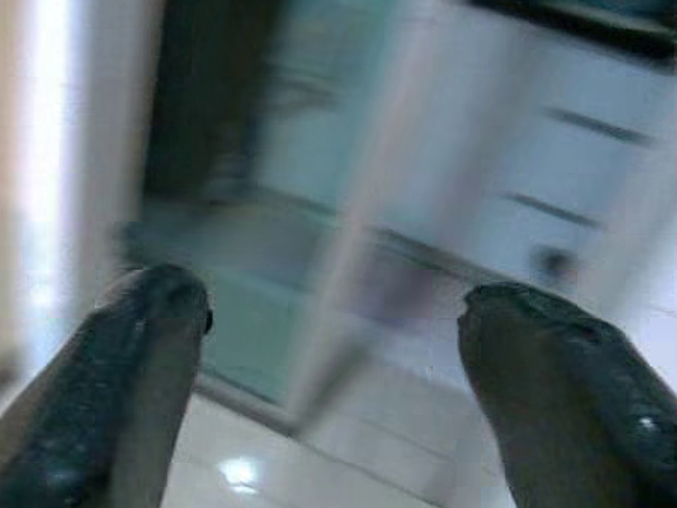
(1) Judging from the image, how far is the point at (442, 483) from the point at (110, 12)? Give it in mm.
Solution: Going straight from the point at (442, 483) to the point at (110, 12) covers 923 mm.
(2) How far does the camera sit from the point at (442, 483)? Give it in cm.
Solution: Relative to the camera, the point at (442, 483) sits at a depth of 108.5 cm.
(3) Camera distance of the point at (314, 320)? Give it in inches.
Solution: The camera is separated from the point at (314, 320) by 39.7 in.
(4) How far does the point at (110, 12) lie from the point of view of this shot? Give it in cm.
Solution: The point at (110, 12) is at a depth of 80.8 cm.
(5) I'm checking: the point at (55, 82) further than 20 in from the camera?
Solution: Yes.
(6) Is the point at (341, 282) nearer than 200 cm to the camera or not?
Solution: Yes.
